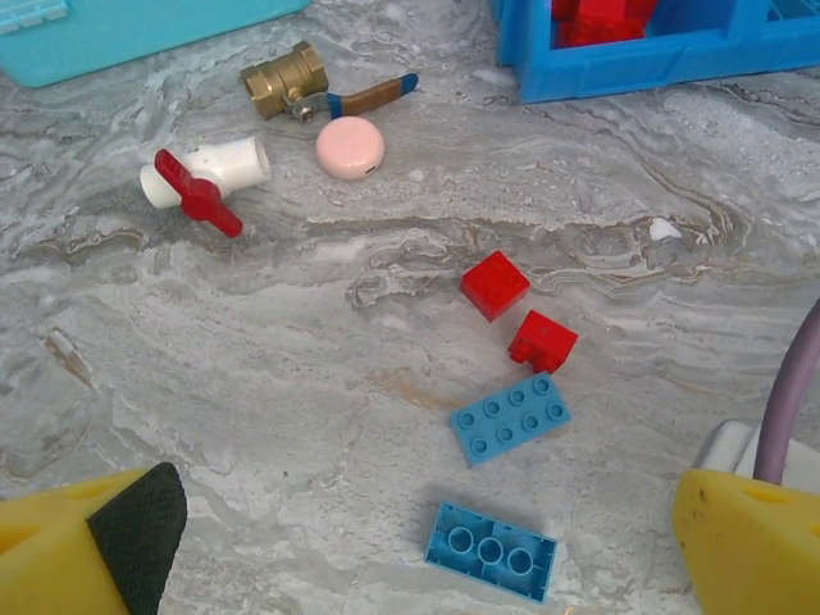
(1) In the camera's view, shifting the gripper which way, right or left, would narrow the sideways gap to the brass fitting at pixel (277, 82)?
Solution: left
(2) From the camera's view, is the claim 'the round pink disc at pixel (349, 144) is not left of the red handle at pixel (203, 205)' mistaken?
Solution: no
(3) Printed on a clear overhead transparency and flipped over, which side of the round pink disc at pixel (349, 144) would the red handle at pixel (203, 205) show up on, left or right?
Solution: right
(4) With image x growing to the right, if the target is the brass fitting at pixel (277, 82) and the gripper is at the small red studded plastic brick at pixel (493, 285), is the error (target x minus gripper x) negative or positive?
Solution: negative
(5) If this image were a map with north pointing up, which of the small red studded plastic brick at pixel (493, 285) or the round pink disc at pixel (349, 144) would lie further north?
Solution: the round pink disc
